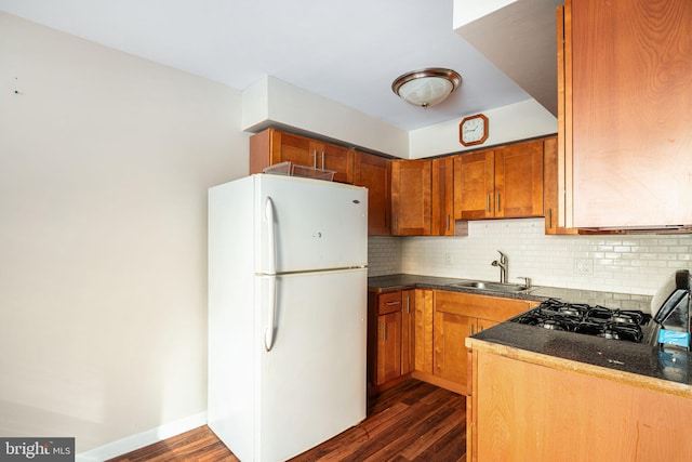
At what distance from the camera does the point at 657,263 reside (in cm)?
247

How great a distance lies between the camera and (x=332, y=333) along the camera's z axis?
225 centimetres

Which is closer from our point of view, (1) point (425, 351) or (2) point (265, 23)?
(2) point (265, 23)

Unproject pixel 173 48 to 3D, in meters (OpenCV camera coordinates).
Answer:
(-1.05, -1.11, 2.13)

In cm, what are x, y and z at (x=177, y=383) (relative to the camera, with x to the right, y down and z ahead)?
(-113, 103, 237)

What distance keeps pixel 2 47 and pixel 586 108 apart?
2.64 meters

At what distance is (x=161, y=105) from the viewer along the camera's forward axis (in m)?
2.31

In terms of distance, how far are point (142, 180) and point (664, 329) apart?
267 centimetres

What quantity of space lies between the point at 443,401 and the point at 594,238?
174 centimetres

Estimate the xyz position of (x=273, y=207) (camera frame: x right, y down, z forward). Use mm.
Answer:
(-408, -133, 1966)

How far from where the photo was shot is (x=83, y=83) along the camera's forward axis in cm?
202

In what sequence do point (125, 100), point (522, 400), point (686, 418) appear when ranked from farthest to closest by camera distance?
point (125, 100)
point (522, 400)
point (686, 418)

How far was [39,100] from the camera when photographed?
1.88 metres

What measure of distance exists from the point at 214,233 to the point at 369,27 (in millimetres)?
1574

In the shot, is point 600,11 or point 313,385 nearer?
point 600,11

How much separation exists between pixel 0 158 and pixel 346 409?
241 cm

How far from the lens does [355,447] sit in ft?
7.23

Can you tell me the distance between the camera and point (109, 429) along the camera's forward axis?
2.08 m

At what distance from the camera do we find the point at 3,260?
69.7 inches

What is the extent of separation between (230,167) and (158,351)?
1.36 metres

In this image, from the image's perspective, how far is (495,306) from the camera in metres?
2.67

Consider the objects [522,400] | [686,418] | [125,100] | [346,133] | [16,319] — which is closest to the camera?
[686,418]

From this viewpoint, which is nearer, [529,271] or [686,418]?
[686,418]
